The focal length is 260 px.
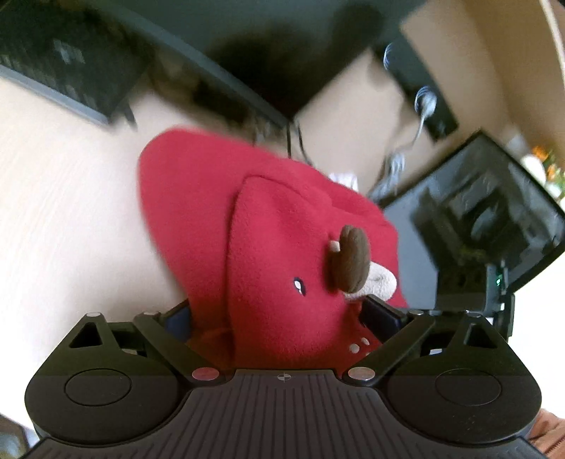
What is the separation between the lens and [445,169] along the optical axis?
518mm

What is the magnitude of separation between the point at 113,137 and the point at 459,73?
2.251 ft

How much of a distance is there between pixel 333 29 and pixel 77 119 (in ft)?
1.009

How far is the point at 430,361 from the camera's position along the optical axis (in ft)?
0.198

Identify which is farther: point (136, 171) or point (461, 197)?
point (461, 197)

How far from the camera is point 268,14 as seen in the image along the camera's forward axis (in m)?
0.214

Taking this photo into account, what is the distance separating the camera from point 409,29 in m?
0.360

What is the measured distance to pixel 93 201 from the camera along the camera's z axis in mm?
175

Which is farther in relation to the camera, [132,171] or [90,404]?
[132,171]

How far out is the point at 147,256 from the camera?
192mm

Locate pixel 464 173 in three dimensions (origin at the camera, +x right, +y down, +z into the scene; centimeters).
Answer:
(41.1, -13.8, 47.9)

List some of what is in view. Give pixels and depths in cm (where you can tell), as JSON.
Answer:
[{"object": "brown antler", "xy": [349, 262]}, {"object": "dark screen", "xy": [477, 219], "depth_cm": 43.2}, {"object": "pale table", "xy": [53, 211]}, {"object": "black keyboard", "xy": [60, 60]}, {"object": "red fleece garment", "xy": [275, 230]}]

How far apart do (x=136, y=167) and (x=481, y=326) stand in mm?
296

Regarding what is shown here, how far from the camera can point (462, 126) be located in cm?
51.9

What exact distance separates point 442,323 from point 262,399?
0.239ft

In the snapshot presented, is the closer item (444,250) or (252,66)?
(252,66)

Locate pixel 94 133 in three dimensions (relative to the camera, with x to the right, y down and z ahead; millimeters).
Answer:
(-198, -106, 205)

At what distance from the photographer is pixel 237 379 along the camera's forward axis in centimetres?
6.0
